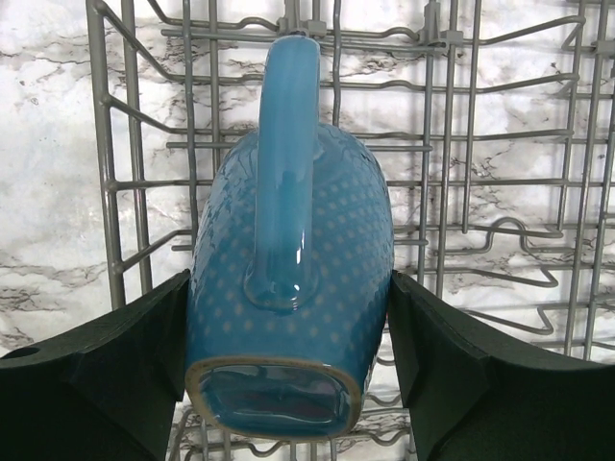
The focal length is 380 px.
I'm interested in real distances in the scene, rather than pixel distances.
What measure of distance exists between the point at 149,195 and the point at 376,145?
13.9 centimetres

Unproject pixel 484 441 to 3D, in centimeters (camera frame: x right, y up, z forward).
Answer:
(3.3, -3.9, 7.0)

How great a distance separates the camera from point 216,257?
10.7 cm

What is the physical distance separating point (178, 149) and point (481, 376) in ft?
0.661

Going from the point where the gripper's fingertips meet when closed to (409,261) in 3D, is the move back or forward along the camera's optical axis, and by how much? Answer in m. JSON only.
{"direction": "forward", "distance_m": 0.098}

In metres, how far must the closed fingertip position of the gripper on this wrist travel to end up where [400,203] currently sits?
0.119

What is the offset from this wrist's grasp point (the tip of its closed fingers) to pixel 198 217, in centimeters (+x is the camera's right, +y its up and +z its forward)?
(-6.1, 2.9, 7.7)

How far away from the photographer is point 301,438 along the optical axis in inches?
4.63

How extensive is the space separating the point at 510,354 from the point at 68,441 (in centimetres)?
8.3

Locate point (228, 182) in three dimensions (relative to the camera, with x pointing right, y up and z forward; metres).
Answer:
(-0.027, 0.017, 0.123)

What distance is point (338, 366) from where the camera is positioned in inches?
3.79

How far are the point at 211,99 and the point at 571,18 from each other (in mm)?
216

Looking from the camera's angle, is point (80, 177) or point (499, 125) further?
point (499, 125)

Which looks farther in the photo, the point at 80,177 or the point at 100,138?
the point at 80,177

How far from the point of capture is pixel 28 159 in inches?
8.33

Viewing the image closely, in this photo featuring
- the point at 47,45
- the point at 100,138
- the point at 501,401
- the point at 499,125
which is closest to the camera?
the point at 501,401

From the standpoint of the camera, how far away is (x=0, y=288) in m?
0.219

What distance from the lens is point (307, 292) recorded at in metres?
0.098

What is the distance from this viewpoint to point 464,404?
0.246 feet

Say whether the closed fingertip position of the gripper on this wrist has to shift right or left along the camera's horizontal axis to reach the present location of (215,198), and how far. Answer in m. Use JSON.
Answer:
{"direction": "left", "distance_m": 0.024}

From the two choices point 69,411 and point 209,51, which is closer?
point 69,411

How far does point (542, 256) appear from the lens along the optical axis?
26.0cm

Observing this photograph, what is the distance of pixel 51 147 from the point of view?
212 millimetres

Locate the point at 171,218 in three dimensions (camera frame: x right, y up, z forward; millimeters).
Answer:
(-83, 10, 225)

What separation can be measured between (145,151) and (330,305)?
0.169 metres

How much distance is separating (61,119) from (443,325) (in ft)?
0.748

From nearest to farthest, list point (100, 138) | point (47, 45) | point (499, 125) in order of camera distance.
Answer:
1. point (100, 138)
2. point (47, 45)
3. point (499, 125)
